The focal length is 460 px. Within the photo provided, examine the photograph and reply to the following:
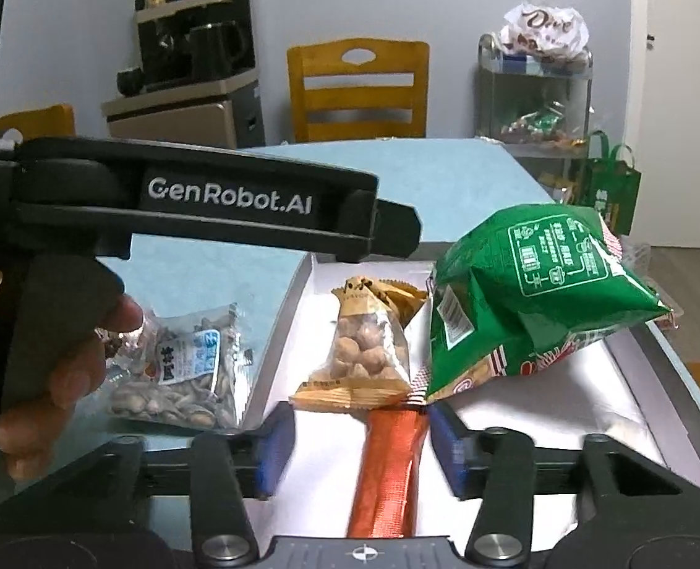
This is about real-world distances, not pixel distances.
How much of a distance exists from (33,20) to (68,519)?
1.730 m

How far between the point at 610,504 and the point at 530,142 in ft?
4.618

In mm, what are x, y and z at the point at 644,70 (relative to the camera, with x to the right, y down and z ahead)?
(1047, -780, 1279)

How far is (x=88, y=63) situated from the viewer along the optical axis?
1.407 m

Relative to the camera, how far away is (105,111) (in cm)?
116.1

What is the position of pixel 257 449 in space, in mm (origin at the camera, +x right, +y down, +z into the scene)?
(-19, 34, 90)

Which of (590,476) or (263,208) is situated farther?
(263,208)

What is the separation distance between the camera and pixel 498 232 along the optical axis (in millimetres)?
212

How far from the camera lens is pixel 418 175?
0.528m

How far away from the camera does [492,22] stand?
126.7 centimetres

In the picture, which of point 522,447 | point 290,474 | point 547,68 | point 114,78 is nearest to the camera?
point 522,447

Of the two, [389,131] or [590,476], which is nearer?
[590,476]

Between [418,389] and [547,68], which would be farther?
[547,68]

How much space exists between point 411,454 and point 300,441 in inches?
2.18

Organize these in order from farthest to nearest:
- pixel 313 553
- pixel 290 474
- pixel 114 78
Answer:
pixel 114 78
pixel 290 474
pixel 313 553

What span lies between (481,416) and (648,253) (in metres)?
1.762

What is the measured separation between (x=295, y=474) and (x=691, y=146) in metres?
2.044

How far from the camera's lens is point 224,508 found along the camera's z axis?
2.53 inches

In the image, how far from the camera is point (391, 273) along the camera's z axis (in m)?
0.301

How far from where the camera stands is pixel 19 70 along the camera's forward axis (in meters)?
1.083

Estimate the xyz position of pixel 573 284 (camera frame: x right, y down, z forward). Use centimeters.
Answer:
(9.3, -0.1, 17.7)

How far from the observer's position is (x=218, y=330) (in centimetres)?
24.1

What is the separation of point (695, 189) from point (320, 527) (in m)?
2.151
